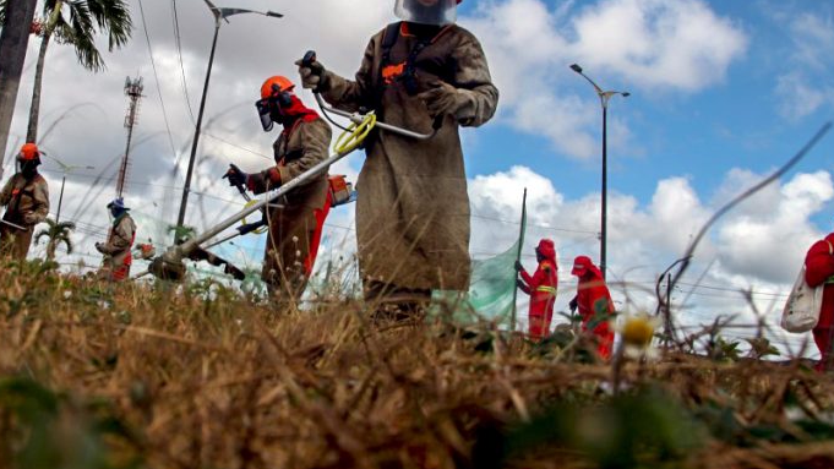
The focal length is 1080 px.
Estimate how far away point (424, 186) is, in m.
4.97
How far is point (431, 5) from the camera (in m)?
5.17
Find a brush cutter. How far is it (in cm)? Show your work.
Position in the image: (342, 150)
Edge pixels: (153, 274), (441, 119)
Size in the image = sqrt((441 - 153)**2 + (274 - 119)**2) = 327 px
True size ~ 147.5 cm
Distance = focal length * true size / size in the image = 1080 * 147.5 / 327 = 487.2 cm
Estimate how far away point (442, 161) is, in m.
5.00
